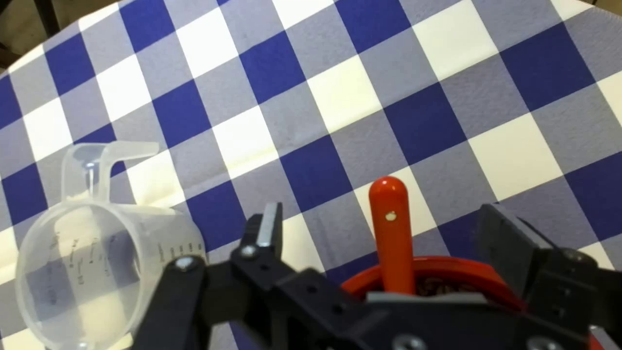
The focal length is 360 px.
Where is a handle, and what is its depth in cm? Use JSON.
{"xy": [387, 190], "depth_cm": 15.9}
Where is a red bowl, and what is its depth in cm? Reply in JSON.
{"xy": [463, 273], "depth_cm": 18.1}
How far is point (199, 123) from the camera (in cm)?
27.9
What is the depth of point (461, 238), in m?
0.23
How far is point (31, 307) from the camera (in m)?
0.21
